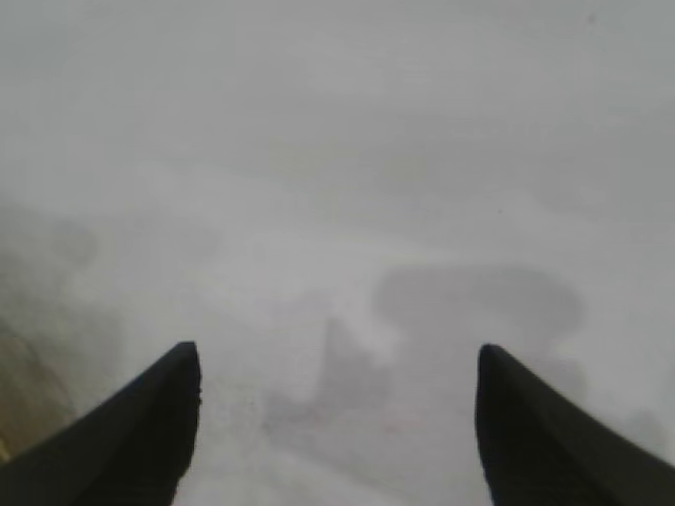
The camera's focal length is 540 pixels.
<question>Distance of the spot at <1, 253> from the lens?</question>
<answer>13.4 in</answer>
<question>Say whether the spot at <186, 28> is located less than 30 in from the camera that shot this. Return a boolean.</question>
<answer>true</answer>
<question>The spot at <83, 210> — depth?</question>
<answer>13.0 in</answer>
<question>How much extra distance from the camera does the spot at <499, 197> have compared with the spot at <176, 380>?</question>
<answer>6.4 in</answer>
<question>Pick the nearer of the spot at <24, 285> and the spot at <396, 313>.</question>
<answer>the spot at <396, 313></answer>
